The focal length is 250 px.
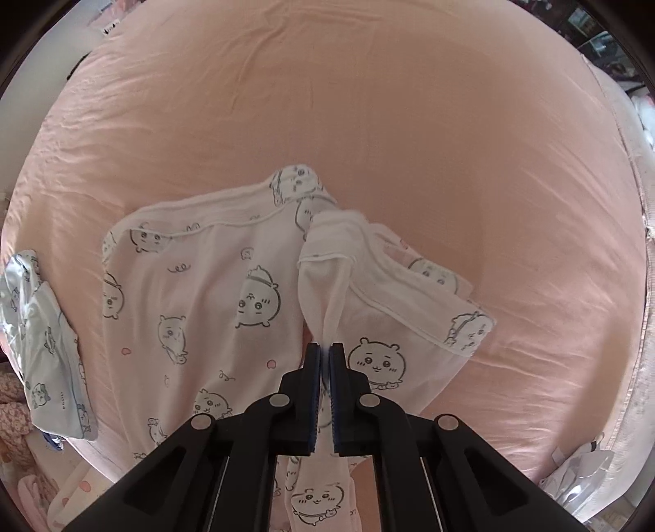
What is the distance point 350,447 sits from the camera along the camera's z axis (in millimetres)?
66
